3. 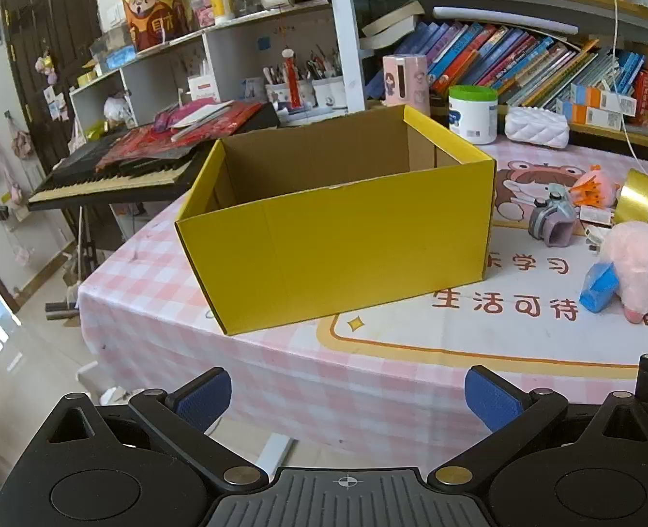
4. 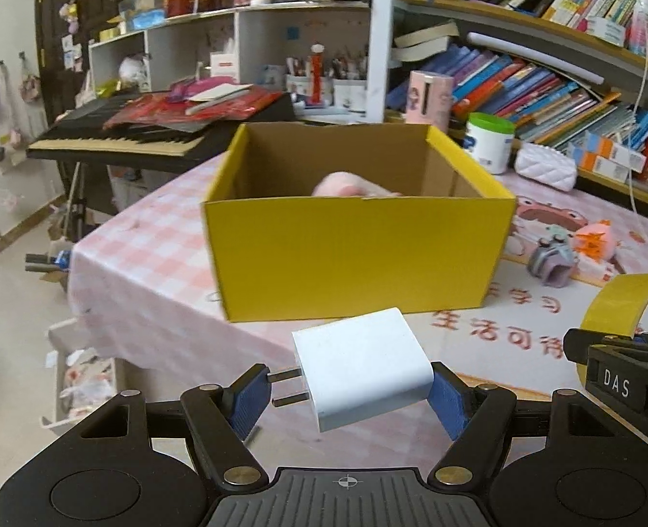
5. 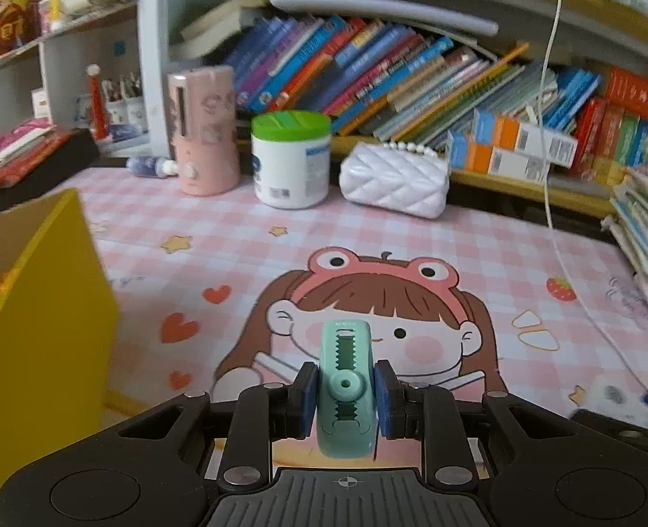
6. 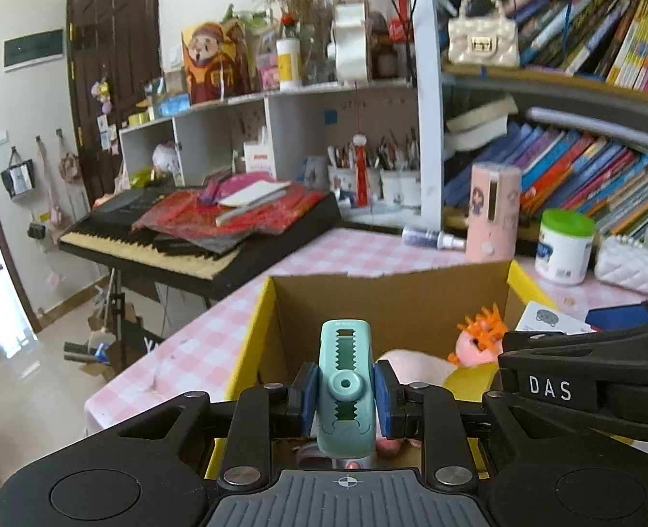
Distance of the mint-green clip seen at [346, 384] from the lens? 13.9 centimetres
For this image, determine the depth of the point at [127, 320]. 118.9 centimetres
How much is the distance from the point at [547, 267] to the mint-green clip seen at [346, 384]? 47.6 centimetres
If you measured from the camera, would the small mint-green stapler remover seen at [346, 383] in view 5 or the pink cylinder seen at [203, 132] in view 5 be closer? the small mint-green stapler remover
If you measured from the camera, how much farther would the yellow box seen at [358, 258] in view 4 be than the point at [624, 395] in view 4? 19.3 centimetres
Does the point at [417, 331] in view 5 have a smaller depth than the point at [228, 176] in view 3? yes
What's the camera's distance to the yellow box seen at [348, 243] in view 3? 26.4 centimetres
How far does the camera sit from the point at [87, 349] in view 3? 140.6 centimetres
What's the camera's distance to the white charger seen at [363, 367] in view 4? 12.9 centimetres
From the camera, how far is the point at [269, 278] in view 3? 27.4 centimetres
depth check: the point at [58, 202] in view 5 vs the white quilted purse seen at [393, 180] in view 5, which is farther the white quilted purse seen at [393, 180] in view 5
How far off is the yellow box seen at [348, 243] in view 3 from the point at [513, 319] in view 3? 15.0 centimetres
